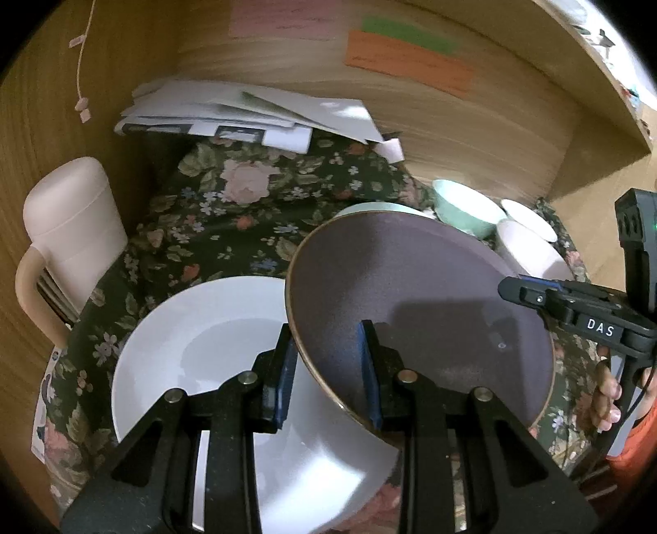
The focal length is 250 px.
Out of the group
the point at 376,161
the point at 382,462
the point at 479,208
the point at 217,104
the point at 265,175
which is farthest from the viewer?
the point at 479,208

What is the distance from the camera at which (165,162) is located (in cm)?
22.4

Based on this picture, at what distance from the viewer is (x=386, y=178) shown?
309mm

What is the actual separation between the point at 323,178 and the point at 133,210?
0.712ft

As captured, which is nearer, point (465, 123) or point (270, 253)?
point (270, 253)

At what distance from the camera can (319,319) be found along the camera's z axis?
12.6cm

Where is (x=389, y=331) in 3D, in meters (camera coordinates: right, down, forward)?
(0.036, 0.040, 0.143)

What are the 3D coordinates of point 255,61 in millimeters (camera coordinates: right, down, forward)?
(-106, -294, 266)

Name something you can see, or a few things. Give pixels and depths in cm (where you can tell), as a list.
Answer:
- white plate [197,353]: 16.1 cm
- pink lidded mug [70,234]
- dark floral cloth [230,213]: 26.6 cm

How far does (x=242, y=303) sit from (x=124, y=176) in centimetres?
20.2

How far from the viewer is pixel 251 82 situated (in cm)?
28.8

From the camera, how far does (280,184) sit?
0.850ft

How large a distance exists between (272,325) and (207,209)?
15.6cm

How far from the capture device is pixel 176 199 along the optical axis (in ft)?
0.766

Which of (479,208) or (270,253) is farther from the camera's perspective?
(479,208)

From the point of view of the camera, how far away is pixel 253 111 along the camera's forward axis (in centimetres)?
18.5

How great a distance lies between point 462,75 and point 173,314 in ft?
1.605

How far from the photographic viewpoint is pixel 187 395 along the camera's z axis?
0.066 metres
